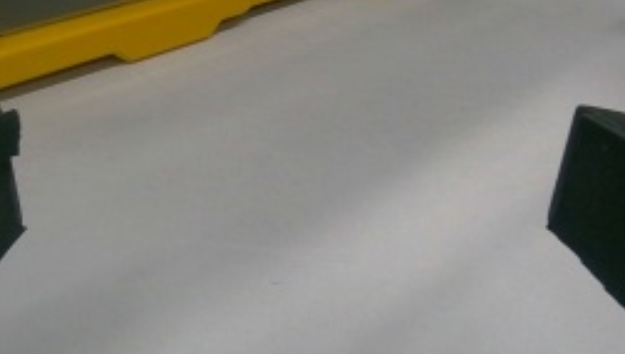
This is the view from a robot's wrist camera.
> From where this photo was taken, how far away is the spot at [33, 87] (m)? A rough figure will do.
Approximately 0.24m.
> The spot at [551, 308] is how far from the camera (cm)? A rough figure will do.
Depth: 18cm.
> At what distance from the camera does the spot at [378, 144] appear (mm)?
I'd estimate 236mm.
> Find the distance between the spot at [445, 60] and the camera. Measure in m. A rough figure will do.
The camera is 0.30m from the spot at [445, 60].
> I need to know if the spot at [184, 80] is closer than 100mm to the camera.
no
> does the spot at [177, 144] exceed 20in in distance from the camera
no
